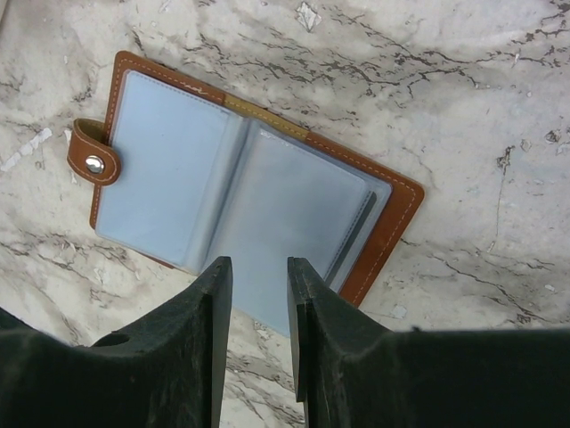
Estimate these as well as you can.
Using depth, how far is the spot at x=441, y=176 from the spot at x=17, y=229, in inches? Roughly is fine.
11 in

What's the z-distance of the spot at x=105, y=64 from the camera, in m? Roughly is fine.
0.21 m

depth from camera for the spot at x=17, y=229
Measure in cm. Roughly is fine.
28 cm

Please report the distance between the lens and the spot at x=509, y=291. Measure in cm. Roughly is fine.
17 cm

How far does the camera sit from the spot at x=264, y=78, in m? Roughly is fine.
0.18 m

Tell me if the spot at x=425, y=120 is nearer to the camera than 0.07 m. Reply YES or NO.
NO

